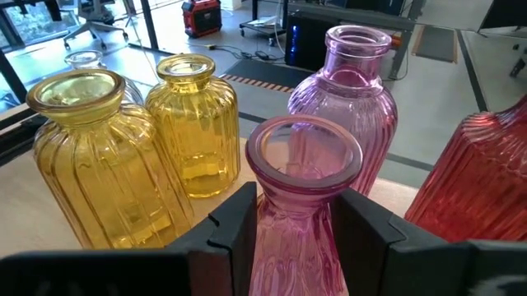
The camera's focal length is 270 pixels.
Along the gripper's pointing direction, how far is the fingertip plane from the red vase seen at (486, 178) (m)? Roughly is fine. 0.02 metres.
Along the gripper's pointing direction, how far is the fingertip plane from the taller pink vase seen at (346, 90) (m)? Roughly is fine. 0.03 metres.
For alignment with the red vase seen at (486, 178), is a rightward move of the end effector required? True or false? True.
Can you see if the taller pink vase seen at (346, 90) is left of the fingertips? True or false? False.
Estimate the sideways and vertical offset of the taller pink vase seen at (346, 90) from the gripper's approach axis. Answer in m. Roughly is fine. 0.03 metres to the right, 0.04 metres up.
